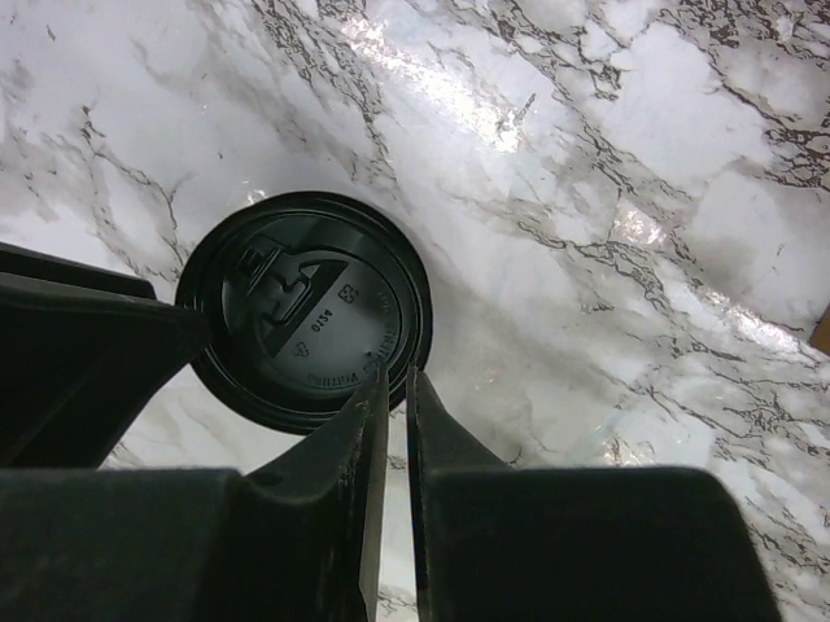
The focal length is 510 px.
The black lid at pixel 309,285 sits 19.4 centimeters from the camera.
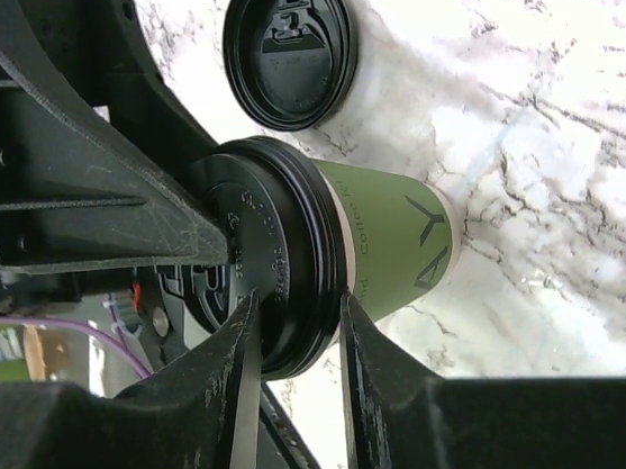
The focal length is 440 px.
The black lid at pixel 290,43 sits 26.7 centimeters from the camera.
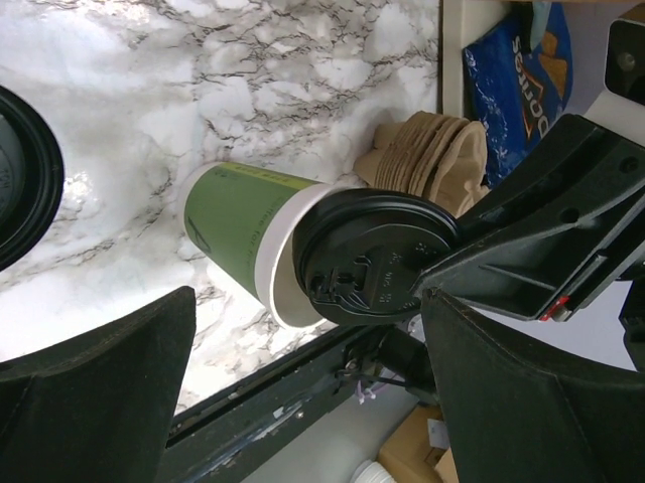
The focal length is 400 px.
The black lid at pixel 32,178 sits 18.2 centimeters from the camera.
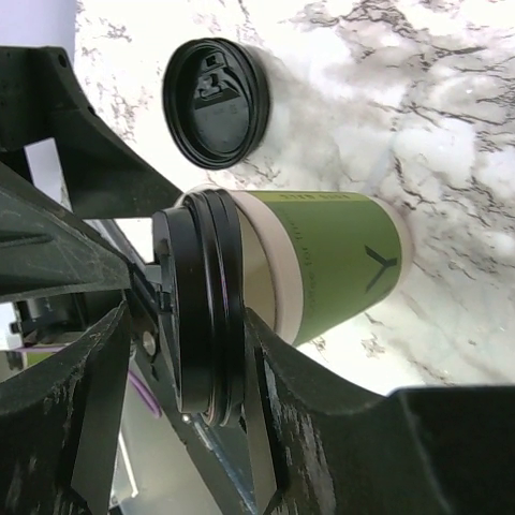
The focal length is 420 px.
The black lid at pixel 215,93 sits 31.1 centimeters from the camera.
